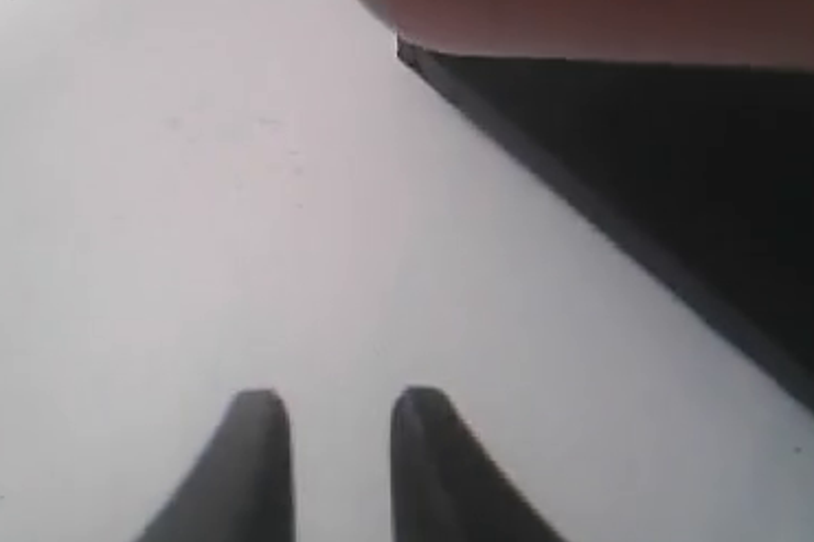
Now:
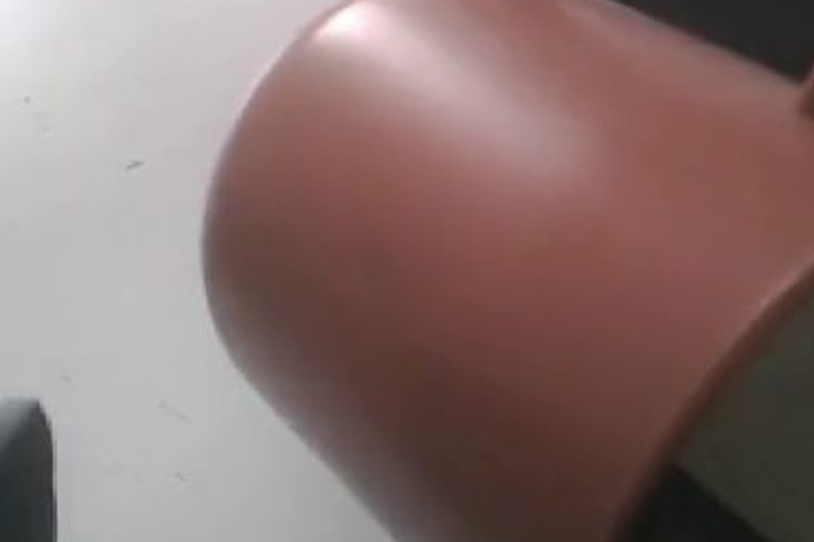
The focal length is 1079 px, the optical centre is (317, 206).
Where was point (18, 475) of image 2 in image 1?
on the gripper
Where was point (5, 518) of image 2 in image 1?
on the gripper
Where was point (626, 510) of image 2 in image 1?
on the gripper
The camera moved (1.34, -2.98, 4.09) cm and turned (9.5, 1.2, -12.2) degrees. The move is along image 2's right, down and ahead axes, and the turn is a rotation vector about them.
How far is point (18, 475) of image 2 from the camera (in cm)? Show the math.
Match in image 1: it moves with the camera, so can't triangulate
Estimated depth ≈ 10.5 cm
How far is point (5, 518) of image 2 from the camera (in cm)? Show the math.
Match in image 1: it moves with the camera, so can't triangulate
Estimated depth ≈ 9.9 cm
